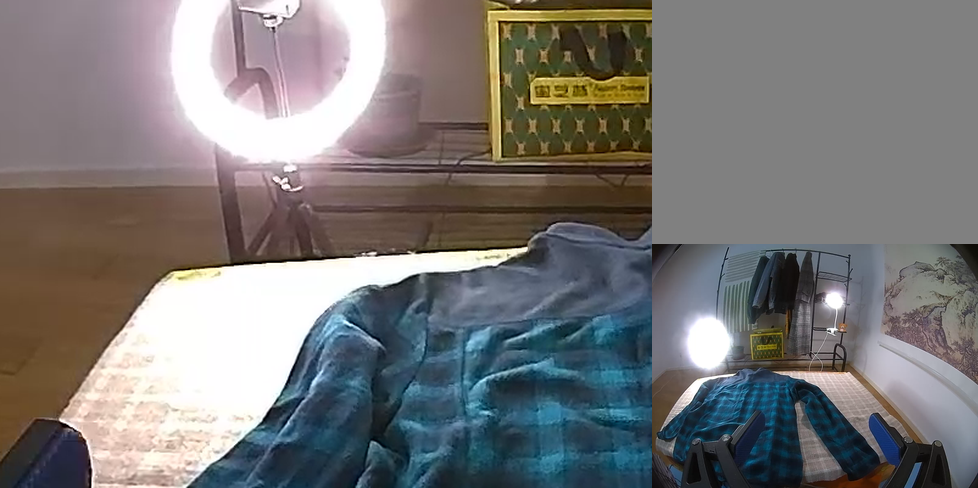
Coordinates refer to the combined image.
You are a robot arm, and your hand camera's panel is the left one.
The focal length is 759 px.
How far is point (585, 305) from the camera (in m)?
0.719
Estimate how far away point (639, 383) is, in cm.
60.2
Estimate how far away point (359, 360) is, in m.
0.649
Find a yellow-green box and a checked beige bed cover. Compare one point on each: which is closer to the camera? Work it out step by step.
Yellow-green box: at (582, 83), depth ≈ 121.7 cm
Checked beige bed cover: at (196, 375), depth ≈ 70.9 cm
Depths: 70.9 < 121.7
Closer: checked beige bed cover
